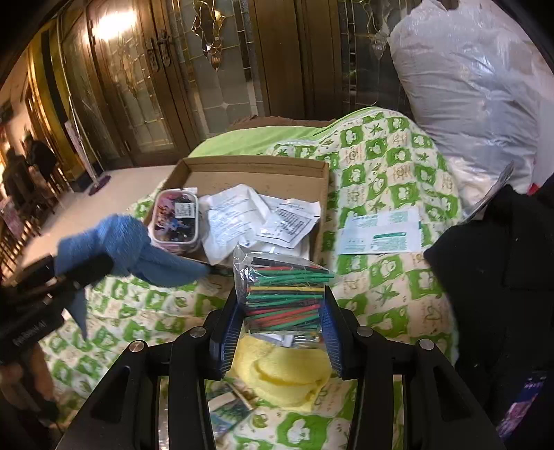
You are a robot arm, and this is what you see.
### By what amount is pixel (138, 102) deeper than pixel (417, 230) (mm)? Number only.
911

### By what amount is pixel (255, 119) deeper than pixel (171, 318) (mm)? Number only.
430

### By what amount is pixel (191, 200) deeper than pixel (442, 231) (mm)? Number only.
90

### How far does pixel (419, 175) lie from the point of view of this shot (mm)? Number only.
277

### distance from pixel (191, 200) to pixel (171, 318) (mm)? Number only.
183

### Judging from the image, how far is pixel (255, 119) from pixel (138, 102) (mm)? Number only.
1279

